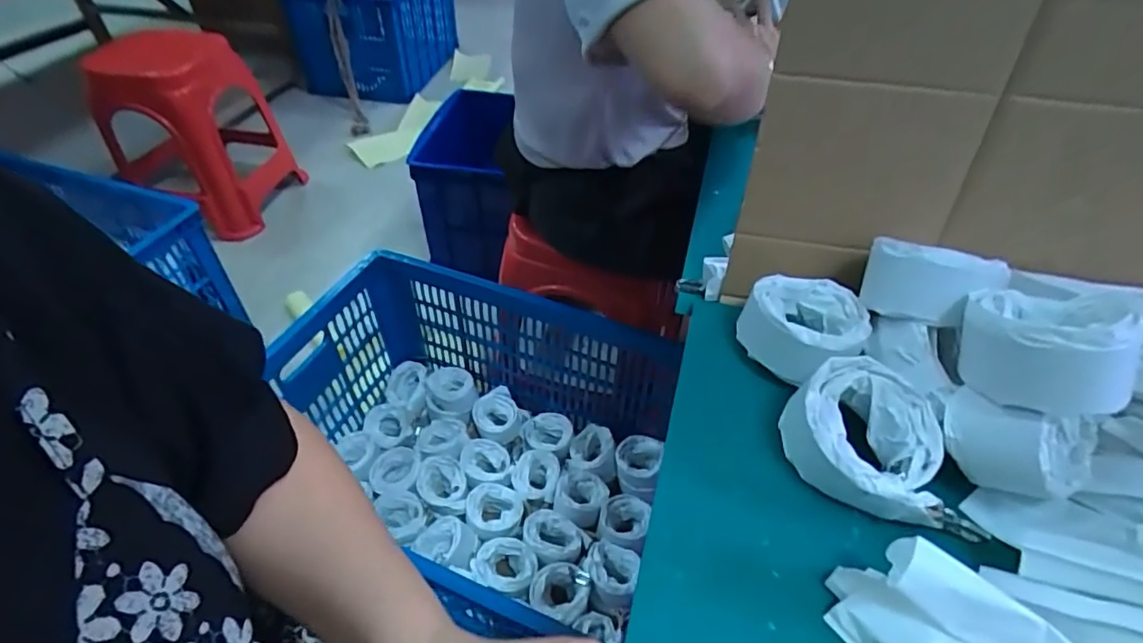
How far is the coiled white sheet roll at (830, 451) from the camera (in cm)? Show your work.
Edge pixels: (863, 356), (864, 512)
Physical size ~ 10.8 cm
Apparent size = sqrt((864 - 863)**2 + (512 - 356)**2) = 156 px
Focal length ~ 570 px
Depth = focal length * physical size / apparent size = 570 * 10.8 / 156 = 39.5 cm
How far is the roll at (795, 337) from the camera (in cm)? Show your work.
Edge pixels: (735, 330), (872, 330)
Physical size ~ 11.2 cm
Apparent size = 872 - 735 = 137 px
Depth = focal length * physical size / apparent size = 570 * 11.2 / 137 = 46.6 cm
